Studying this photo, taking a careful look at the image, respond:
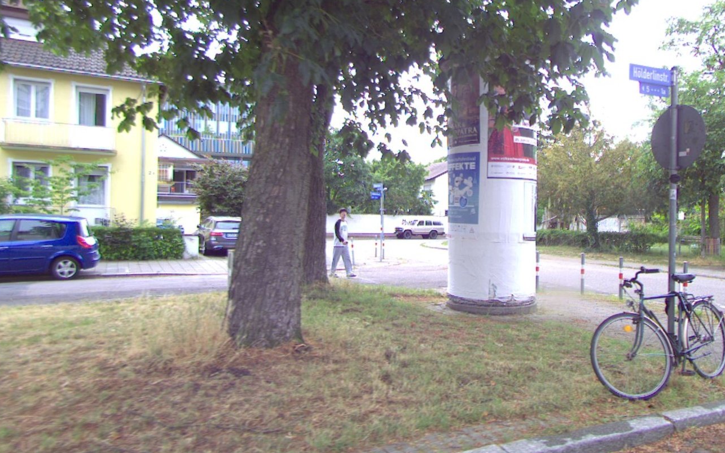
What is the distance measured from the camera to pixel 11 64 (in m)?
21.6

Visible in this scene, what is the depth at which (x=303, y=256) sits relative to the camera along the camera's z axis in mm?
9476

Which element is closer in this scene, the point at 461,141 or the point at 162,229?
the point at 461,141

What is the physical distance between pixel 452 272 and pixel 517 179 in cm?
169

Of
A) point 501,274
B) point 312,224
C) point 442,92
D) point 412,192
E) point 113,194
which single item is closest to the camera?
point 442,92

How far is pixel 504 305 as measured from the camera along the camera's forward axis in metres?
8.03

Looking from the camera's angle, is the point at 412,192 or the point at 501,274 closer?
the point at 501,274

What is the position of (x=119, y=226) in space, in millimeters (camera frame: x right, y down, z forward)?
(-8124, 0, 19577)

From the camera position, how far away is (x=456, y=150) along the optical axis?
839 cm

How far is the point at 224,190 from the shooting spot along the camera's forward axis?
105ft

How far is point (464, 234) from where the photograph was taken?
27.2 feet

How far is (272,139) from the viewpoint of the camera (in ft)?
17.3

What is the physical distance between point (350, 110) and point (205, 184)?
1018 inches

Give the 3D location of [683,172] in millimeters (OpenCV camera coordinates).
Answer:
(12912, -2068, 21247)

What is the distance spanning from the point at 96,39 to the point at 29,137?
17187 millimetres

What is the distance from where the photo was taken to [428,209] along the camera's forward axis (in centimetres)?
5840

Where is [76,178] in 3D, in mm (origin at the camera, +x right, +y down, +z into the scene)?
(-9910, -1612, 20350)

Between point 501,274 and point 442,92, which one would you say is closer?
point 442,92

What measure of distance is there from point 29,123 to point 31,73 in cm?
186

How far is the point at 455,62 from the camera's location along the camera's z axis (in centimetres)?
538

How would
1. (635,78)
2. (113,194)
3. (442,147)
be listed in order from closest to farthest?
1. (635,78)
2. (442,147)
3. (113,194)

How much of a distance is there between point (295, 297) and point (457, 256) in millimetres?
2471

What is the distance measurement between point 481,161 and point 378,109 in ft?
7.05
